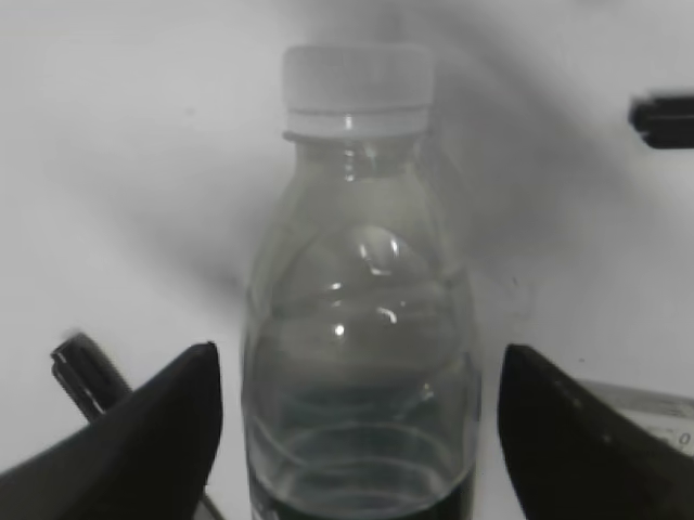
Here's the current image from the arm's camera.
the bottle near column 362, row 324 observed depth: 0.15 m
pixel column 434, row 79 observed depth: 0.14 m
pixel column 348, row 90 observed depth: 0.14 m
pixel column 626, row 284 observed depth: 0.16 m
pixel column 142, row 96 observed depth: 0.14 m
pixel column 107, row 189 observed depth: 0.15 m
